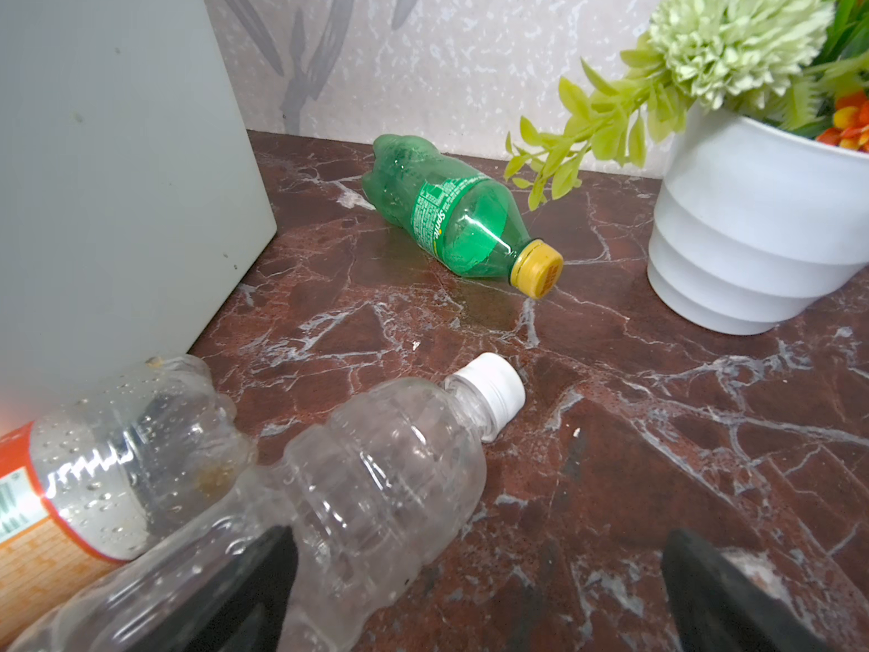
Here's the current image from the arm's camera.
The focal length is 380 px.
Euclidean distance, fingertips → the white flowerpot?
0.189 meters.
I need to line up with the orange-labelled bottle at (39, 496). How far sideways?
0.127 meters to the left.
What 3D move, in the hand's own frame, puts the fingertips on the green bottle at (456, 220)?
0.008 meters to the left; 0.041 meters up; 0.171 meters forward.
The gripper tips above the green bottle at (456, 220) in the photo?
No.
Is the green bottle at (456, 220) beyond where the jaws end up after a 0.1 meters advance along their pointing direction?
Yes.
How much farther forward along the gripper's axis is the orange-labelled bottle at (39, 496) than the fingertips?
0.018 meters.
